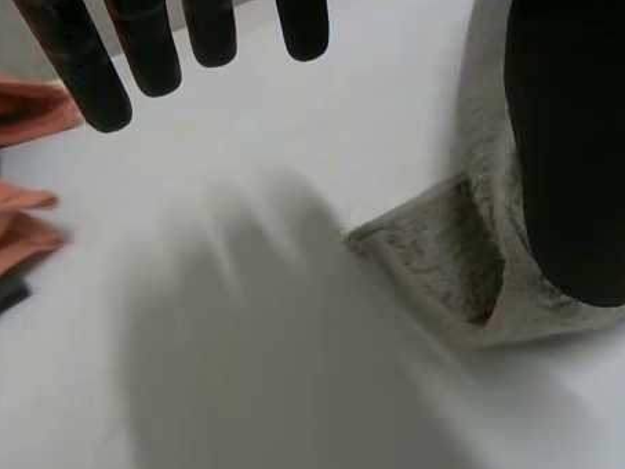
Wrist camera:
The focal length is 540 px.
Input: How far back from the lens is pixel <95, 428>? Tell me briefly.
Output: In camera coordinates, pixel <95, 428> has a depth of 16.6 centimetres.
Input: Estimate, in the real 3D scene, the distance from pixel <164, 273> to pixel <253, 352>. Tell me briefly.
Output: The actual distance between pixel <164, 273> and pixel <253, 352> is close to 6.4 centimetres.
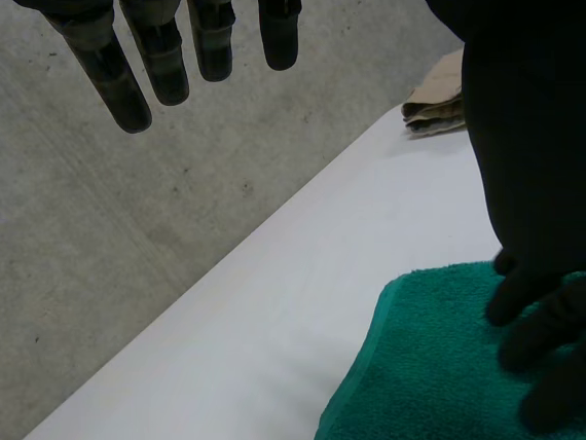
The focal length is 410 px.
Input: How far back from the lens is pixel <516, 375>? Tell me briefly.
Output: In camera coordinates, pixel <516, 375> has a depth of 20.1 centimetres.
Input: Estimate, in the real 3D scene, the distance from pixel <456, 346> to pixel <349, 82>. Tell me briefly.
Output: The actual distance between pixel <456, 346> and pixel <349, 82> is close to 78.5 centimetres.
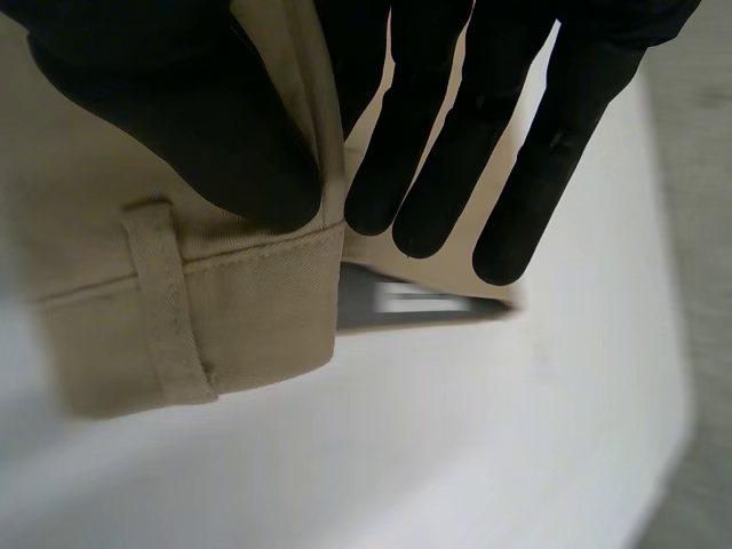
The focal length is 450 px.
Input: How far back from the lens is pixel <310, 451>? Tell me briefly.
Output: In camera coordinates, pixel <310, 451> has a depth of 22.3 centimetres.
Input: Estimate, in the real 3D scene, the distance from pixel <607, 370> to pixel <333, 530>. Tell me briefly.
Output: The actual distance between pixel <607, 370> and pixel <333, 530> is close to 33.8 centimetres.
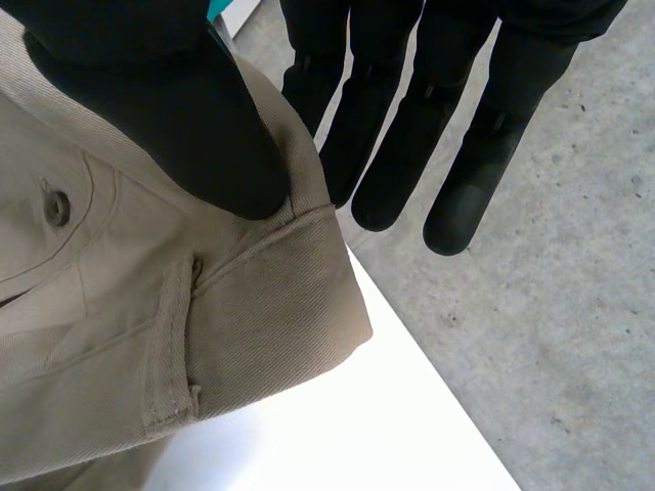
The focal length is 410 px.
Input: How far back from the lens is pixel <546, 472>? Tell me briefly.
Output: In camera coordinates, pixel <546, 472> has a depth of 59.1 centimetres.
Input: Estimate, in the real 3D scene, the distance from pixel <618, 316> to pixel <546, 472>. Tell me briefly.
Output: The actual distance between pixel <618, 316> and pixel <546, 472> is close to 25.3 centimetres.
